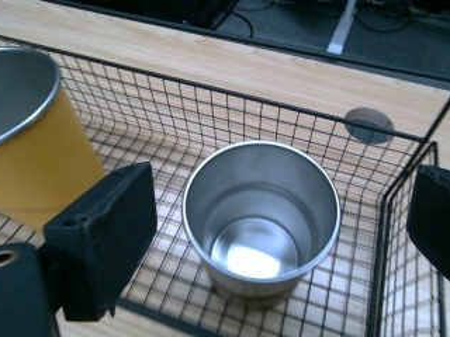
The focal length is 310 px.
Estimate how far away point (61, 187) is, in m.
0.179
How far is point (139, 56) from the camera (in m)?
0.360
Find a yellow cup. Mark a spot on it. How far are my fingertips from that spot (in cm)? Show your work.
Where the fingertips would meet: pixel (279, 186), depth ≈ 11.2 cm
Yellow cup: pixel (17, 150), depth ≈ 14.4 cm
Forward = object depth - fingertip depth = 14.4 - 11.2 = 3.2 cm
Right of the fingertips ≈ -12.2 cm
Down from the fingertips ≈ -1.5 cm
Total distance = sqrt(forward^2 + right^2 + down^2) = sqrt(3.2^2 + (-12.2)^2 + (-1.5)^2) = 12.7 cm
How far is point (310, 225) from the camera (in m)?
0.198
